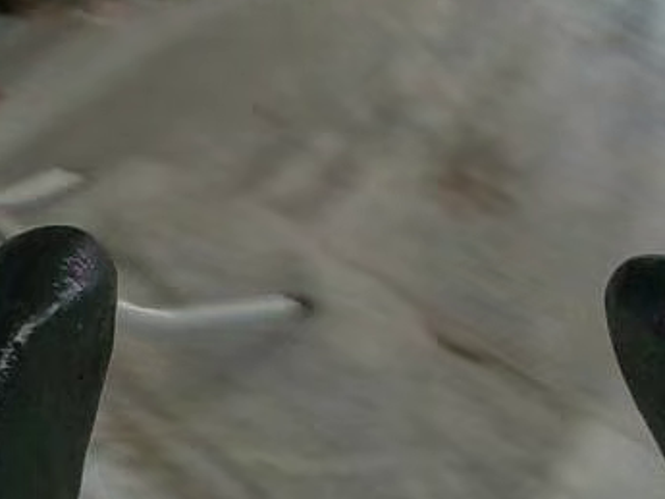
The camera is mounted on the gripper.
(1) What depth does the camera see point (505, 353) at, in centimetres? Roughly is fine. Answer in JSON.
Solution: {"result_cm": 96}
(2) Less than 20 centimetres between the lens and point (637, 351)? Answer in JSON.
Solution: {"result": true}
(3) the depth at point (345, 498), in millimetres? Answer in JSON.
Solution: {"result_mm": 876}
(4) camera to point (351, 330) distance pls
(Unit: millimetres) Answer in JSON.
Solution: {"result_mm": 1019}
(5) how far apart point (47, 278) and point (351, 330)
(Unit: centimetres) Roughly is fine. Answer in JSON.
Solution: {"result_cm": 94}
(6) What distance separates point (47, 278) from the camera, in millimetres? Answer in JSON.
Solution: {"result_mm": 83}
